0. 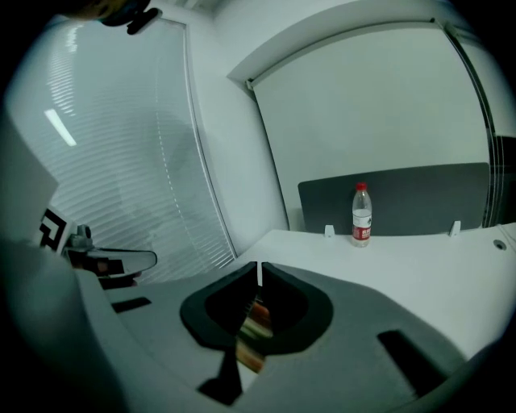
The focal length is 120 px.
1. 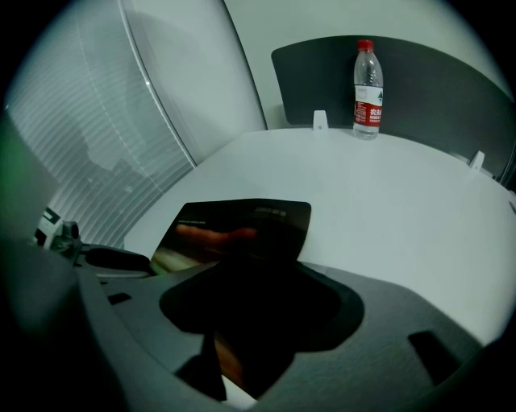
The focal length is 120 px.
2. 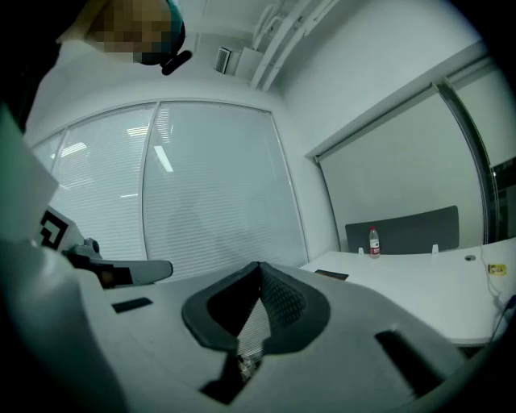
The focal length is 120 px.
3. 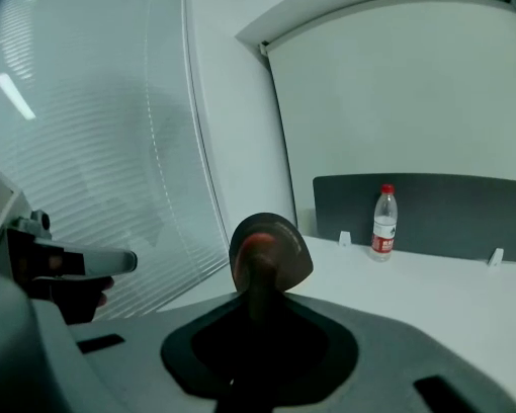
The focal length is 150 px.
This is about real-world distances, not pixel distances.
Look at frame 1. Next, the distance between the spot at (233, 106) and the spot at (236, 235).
Looks like 22.1 inches.
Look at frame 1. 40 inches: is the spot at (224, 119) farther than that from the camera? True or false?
False.
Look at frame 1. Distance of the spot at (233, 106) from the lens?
About 17.6 inches.
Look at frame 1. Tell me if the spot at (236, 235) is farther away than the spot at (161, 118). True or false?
False.
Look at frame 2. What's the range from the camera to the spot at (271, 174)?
Maybe 40.2 inches.
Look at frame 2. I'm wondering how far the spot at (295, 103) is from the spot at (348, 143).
My estimate is 31.9 inches.
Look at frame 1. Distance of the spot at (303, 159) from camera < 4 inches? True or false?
False.
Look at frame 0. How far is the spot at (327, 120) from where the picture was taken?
Close to 18.2 inches.
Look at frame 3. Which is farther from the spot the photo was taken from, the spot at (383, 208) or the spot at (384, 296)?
Probably the spot at (383, 208).
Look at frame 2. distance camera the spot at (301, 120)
It's 45.5 inches away.
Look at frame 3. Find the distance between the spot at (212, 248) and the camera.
22.0 inches from the camera.
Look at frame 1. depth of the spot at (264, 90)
Somewhere near 17.2 inches.
